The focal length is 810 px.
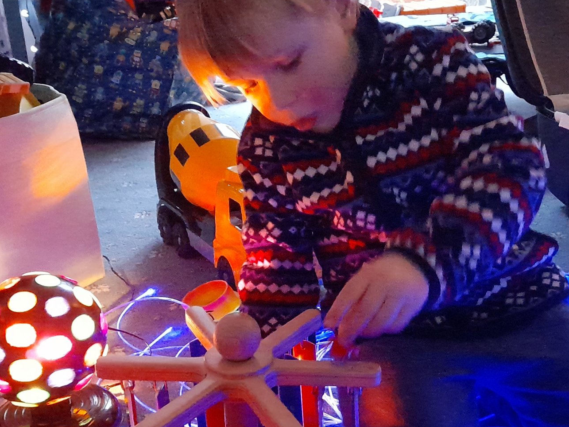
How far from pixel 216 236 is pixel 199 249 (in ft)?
0.54

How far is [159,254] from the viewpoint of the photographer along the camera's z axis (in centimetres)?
138

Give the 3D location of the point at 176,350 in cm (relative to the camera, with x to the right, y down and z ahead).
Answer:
(-14, 18, 108)

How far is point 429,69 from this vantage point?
750mm

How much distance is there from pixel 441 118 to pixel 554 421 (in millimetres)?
307

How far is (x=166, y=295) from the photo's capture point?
4.05ft

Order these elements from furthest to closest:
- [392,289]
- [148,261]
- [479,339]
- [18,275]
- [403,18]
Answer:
[403,18]
[148,261]
[18,275]
[479,339]
[392,289]

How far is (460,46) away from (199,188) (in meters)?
0.58

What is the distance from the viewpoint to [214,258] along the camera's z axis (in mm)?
1207

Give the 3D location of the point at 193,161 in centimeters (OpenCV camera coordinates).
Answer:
(-14, -8, 127)

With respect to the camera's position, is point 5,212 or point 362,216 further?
point 5,212

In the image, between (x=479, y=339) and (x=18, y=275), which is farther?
(x=18, y=275)

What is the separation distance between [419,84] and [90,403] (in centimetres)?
51

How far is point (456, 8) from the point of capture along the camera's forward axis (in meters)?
2.50

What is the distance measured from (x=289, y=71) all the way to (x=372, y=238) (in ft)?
0.62

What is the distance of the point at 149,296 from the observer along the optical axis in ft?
4.02

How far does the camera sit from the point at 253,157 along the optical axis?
0.81m

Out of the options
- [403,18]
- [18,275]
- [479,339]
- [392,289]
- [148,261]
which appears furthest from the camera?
[403,18]

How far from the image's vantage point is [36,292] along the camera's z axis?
86 centimetres

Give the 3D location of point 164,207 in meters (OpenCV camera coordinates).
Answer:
(-0.20, -0.01, 1.38)

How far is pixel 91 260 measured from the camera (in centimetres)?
127

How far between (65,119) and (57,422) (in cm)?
47

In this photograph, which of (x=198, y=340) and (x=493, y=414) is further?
(x=493, y=414)
